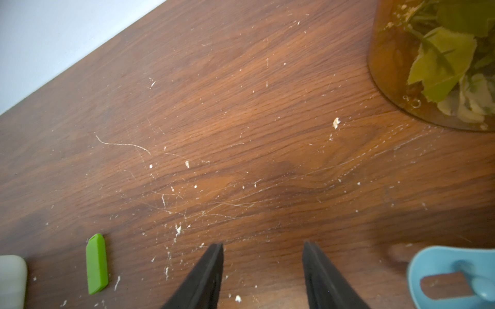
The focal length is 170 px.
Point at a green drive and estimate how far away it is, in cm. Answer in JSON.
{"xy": [97, 263], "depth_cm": 19.8}
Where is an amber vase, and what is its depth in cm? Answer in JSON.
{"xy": [428, 67], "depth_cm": 11.7}
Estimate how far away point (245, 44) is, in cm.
24.0
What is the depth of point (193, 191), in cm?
19.3
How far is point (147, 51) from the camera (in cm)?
33.1
